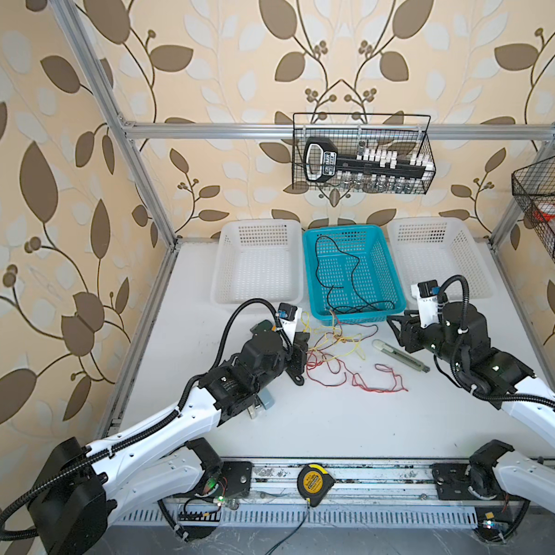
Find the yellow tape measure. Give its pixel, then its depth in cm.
(313, 480), 72.5 cm
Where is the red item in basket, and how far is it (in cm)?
(548, 212), 81.9 cm
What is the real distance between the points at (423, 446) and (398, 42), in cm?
94.2
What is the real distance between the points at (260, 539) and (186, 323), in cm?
57.8
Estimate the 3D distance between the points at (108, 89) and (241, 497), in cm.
102.0
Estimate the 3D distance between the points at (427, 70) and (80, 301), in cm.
99.0
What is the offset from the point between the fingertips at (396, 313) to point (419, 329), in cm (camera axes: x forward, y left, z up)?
-10.0, -2.2, -2.0
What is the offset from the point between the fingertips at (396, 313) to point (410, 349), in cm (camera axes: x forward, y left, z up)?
-9.1, -0.7, -6.2
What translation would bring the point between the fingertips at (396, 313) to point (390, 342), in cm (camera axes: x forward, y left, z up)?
18.2, -2.8, -10.2
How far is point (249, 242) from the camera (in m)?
1.179
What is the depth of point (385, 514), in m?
0.715
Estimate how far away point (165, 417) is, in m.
0.501
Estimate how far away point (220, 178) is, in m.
1.061
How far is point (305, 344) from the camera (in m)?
0.701
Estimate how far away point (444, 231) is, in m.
1.166
